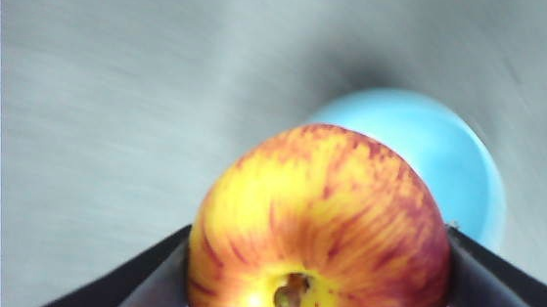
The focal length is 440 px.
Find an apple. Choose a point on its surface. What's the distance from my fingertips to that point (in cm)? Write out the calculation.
Where the fingertips would meet: pixel (320, 235), depth ≈ 13.4 cm
Apple: pixel (320, 249), depth ≈ 10.0 cm
Ahead = object depth − fingertip depth = 10.0 − 13.4 = -3.4 cm
Right of the fingertips ≈ 0.0 cm
Down from the fingertips ≈ -0.3 cm
Total distance = √(ahead² + right² + down²) = √((-3.4)² + 0.0² + (-0.3)²) = 3.4 cm
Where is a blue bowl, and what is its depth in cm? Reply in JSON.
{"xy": [409, 122], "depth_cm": 26.5}
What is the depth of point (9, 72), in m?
0.26
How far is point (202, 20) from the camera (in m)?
0.28
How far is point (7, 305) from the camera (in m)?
0.27
